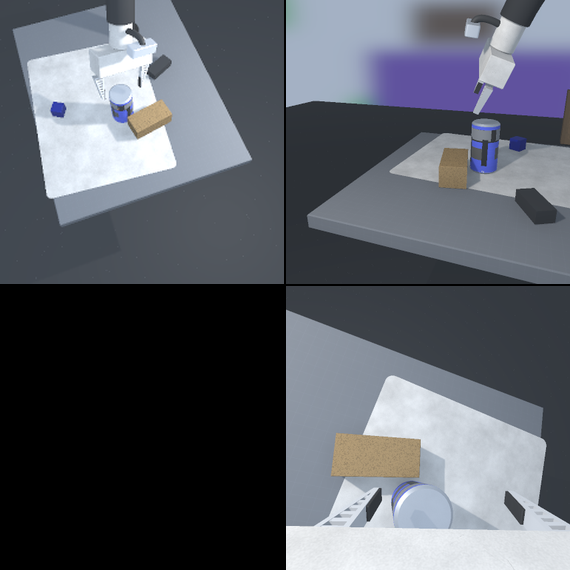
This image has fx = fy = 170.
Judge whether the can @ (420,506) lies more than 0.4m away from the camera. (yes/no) No.
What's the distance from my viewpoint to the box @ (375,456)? 0.25m.
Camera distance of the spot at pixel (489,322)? 1.58m.
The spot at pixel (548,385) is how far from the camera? 1.57m.
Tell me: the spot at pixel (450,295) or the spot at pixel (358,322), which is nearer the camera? The spot at pixel (358,322).
